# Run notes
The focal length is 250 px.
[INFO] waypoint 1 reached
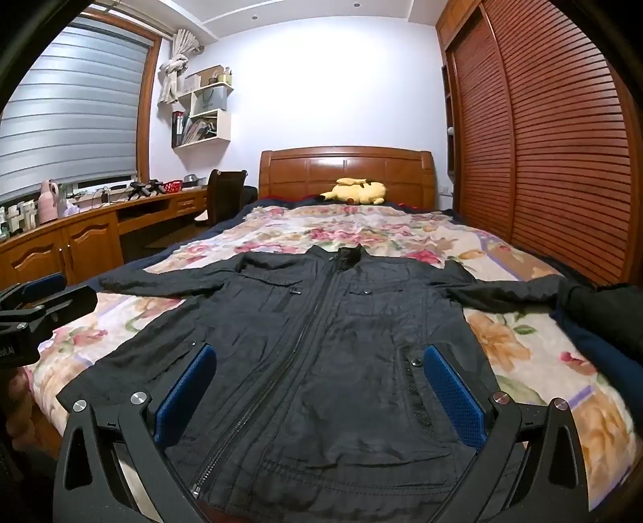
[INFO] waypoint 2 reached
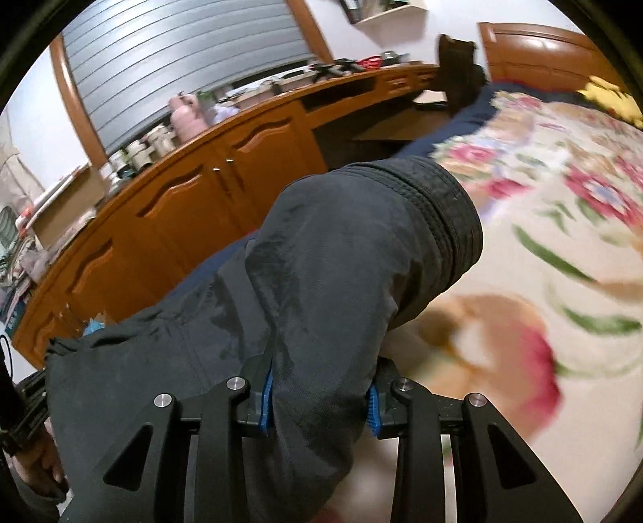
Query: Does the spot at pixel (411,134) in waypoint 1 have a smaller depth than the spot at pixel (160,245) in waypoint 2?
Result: No.
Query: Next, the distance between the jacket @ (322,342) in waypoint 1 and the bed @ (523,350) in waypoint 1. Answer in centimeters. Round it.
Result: About 26 cm.
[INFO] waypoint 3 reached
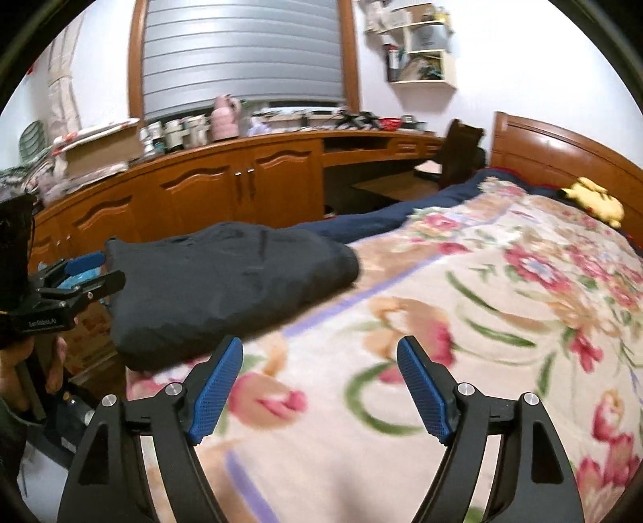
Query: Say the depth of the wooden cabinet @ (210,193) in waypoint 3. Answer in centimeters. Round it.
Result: About 80 cm.
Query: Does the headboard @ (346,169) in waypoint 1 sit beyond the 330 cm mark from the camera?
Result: No.
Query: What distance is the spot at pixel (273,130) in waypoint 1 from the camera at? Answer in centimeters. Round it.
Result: About 182 cm.
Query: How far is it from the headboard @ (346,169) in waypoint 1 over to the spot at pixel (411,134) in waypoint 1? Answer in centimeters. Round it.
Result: About 59 cm.
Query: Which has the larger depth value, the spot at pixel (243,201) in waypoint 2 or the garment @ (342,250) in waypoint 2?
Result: The spot at pixel (243,201) in waypoint 2.
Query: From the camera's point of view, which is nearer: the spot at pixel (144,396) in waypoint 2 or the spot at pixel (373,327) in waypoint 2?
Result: The spot at pixel (373,327) in waypoint 2.
